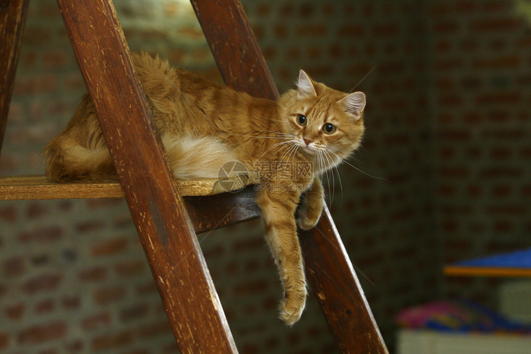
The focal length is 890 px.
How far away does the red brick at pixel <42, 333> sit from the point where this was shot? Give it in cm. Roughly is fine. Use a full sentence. The camera sees the red brick at pixel <42, 333> at a depth of 353 centimetres.
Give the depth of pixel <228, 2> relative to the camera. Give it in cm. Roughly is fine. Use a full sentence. Pixel <228, 2> appears at a camera distance of 252 centimetres.
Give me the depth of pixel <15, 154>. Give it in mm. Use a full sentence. The camera sees pixel <15, 154> at a depth of 3409 millimetres.
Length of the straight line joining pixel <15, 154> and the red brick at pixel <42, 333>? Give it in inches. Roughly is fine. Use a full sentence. Measured point to point, pixel <15, 154> and the red brick at pixel <42, 333> are 28 inches apart.
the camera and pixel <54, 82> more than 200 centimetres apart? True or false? true
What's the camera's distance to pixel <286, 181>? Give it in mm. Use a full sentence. The distance between the lens and pixel <286, 181> is 2466 millimetres.
